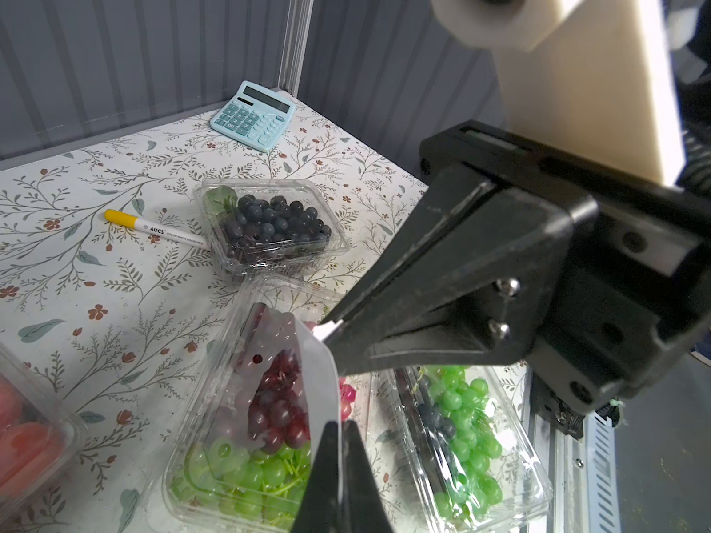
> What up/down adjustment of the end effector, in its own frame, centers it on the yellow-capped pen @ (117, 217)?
Down: 0.030 m
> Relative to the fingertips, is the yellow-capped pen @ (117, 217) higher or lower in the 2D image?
Higher
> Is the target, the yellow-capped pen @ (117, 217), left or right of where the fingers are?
Left
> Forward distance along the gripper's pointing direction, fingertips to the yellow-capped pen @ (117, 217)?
0.296 m
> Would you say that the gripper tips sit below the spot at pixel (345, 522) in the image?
No
